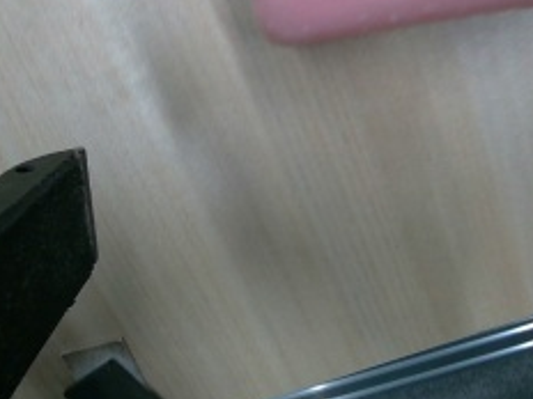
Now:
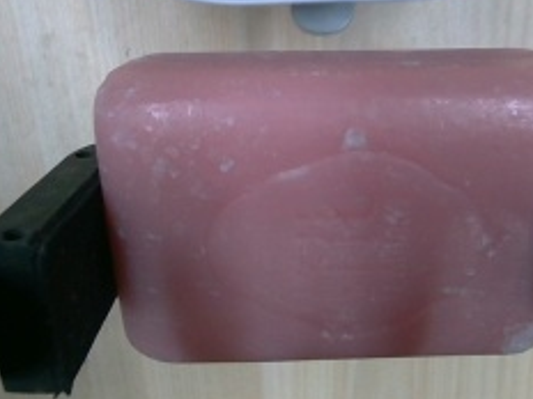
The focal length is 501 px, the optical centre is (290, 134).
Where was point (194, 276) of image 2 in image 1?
moved
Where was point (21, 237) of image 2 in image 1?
on the gripper
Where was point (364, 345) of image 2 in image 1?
moved
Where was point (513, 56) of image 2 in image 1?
moved
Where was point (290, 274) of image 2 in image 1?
moved
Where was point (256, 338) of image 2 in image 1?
moved
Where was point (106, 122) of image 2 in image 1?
moved
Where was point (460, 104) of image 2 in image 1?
out of view
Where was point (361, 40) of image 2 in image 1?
out of view
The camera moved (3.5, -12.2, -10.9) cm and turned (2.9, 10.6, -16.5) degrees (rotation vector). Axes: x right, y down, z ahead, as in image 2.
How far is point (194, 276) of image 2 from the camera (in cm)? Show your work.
In image 1: it moved, so can't triangulate
Depth ≈ 8.0 cm
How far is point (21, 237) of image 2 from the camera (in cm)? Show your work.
In image 1: it moves with the camera, so can't triangulate
Depth ≈ 6.5 cm
